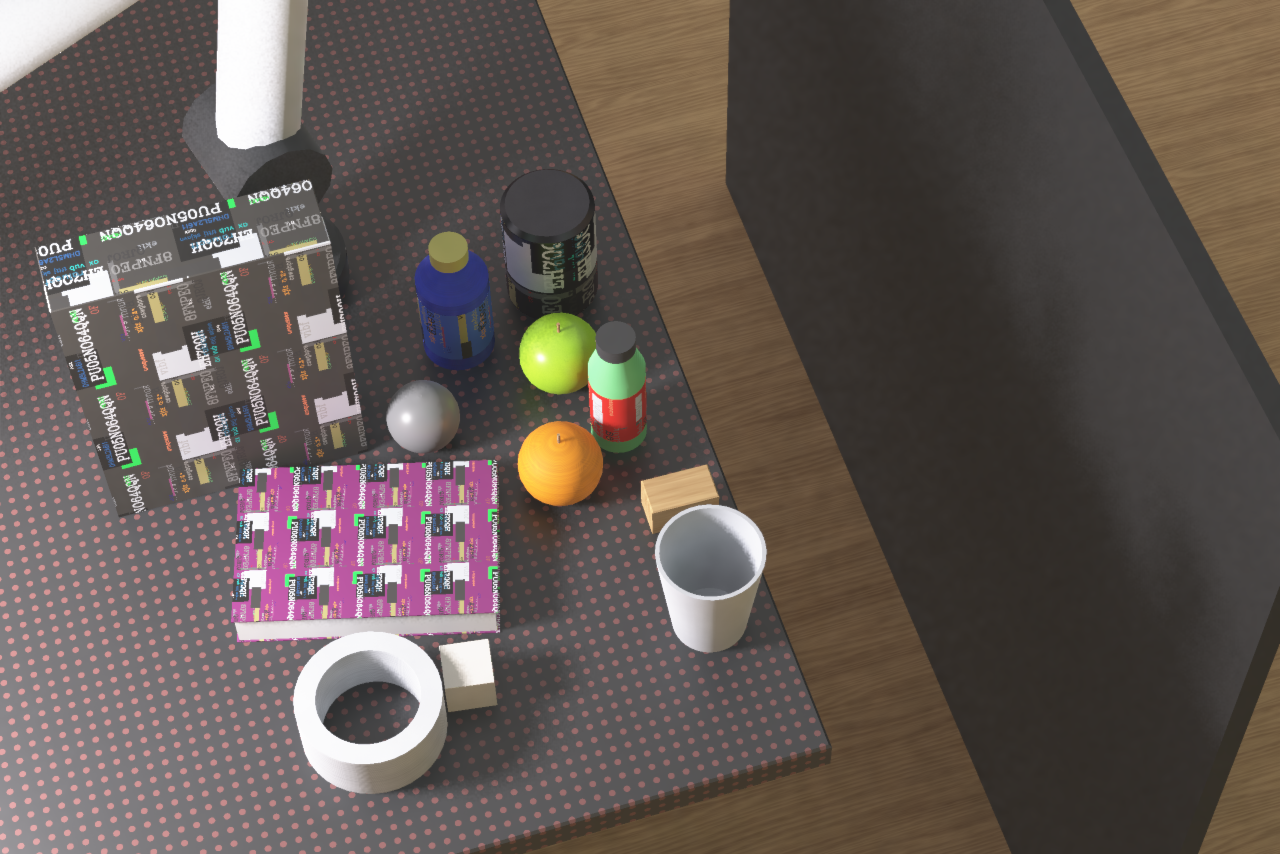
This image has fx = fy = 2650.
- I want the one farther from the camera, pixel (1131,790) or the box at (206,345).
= pixel (1131,790)
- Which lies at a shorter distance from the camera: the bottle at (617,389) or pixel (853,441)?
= bottle at (617,389)
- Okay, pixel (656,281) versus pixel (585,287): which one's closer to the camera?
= pixel (585,287)
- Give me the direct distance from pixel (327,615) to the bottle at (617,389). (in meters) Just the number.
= 0.27
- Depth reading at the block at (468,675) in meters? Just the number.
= 1.92
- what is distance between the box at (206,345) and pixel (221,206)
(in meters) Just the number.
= 0.10
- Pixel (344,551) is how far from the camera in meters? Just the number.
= 1.98
